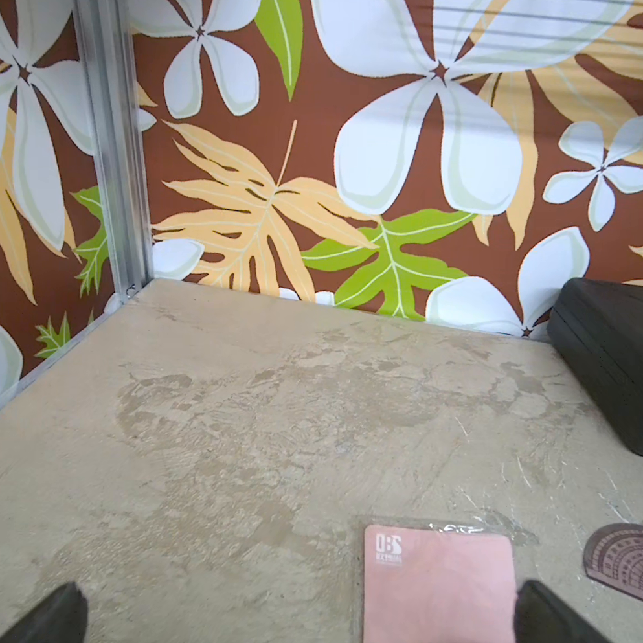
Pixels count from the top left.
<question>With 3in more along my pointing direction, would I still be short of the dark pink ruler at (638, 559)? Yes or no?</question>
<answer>yes</answer>
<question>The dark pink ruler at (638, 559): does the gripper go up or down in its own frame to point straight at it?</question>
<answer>down</answer>
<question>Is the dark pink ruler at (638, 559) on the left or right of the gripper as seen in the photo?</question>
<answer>right</answer>
